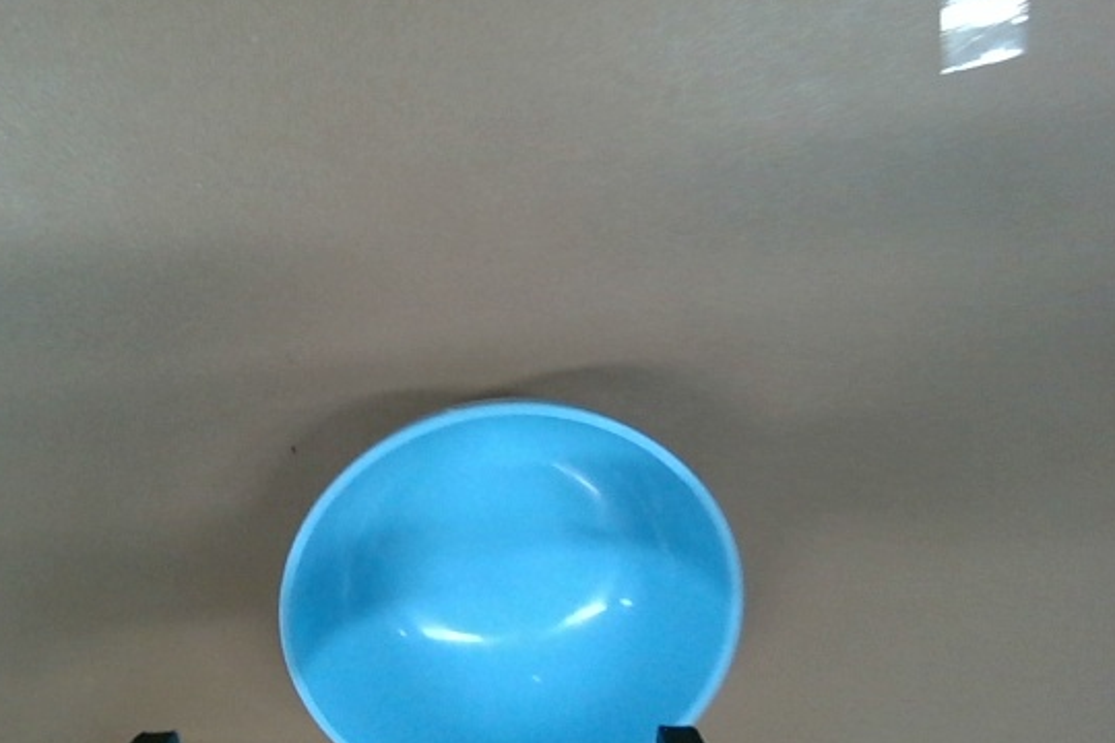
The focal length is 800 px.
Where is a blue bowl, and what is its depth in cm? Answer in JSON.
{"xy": [515, 578], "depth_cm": 28.0}
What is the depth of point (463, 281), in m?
0.256
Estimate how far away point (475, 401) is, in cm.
26.9
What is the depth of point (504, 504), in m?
0.271
